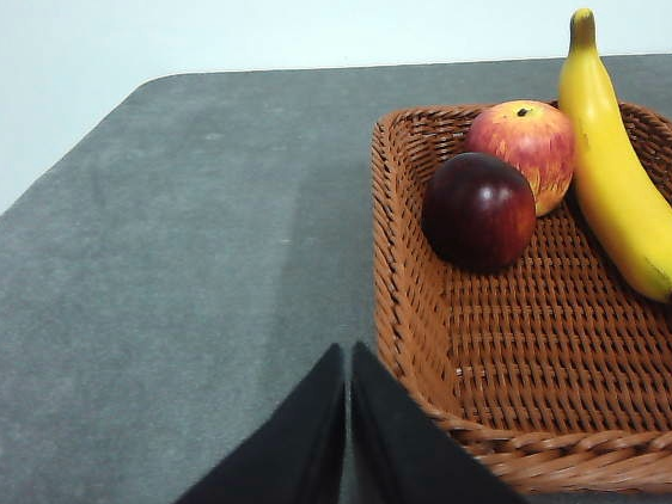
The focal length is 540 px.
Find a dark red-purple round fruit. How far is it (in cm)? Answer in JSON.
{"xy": [478, 210], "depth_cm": 28.9}
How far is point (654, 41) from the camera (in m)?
0.680
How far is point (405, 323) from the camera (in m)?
0.212
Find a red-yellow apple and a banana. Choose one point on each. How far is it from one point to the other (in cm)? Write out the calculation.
Red-yellow apple: at (524, 143), depth ≈ 32.5 cm
Banana: at (622, 179), depth ≈ 32.0 cm
Gap in the image plane ≈ 6.0 cm
Depth gap = 32.5 - 32.0 = 0.5 cm
Straight-line distance = √(gap in the image plane² + depth gap²) = √(6.0² + 0.5²) = 6.0 cm
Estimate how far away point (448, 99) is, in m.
0.589
